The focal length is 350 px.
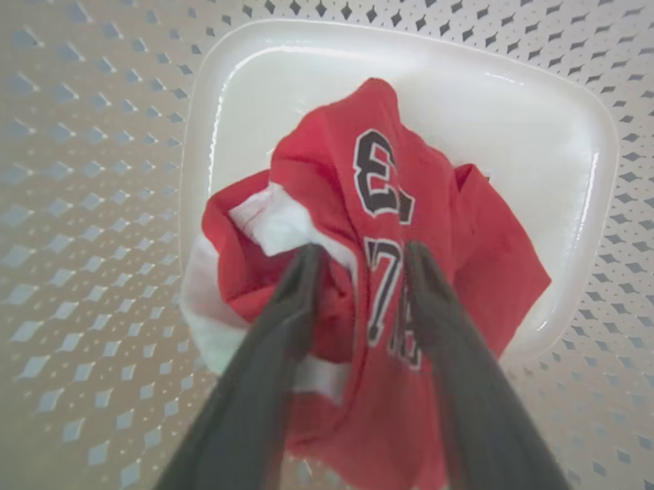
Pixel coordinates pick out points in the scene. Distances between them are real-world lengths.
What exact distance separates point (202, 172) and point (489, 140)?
173 mm

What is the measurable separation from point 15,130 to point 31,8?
1.33 inches

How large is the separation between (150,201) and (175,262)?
38 mm

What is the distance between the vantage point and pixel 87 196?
0.138 m

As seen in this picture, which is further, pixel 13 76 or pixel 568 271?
pixel 568 271

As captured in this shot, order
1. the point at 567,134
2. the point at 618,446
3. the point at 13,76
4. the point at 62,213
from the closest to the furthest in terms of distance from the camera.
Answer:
the point at 13,76 → the point at 62,213 → the point at 618,446 → the point at 567,134

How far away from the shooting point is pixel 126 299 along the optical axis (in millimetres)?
163

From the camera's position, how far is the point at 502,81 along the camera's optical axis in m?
0.190

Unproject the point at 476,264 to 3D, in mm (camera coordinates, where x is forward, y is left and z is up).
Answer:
(176, -78, -10)

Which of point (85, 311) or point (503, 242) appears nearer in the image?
point (85, 311)

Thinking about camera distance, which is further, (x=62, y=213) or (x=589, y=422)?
(x=589, y=422)

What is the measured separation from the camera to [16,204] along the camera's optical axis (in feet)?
0.368

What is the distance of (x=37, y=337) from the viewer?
0.125 m

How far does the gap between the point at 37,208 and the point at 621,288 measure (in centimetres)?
28.4

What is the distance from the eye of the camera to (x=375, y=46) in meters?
0.192

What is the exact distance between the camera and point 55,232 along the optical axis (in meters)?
0.128

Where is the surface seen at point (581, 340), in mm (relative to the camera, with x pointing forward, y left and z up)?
(213, -168, -64)

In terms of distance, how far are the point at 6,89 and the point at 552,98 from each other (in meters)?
0.240

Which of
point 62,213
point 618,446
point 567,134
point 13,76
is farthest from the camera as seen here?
point 567,134

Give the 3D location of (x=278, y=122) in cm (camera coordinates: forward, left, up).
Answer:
(21.7, 2.9, 7.5)

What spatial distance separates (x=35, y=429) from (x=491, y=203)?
0.218 metres

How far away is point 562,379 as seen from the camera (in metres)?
0.208

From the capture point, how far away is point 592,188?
8.10 inches
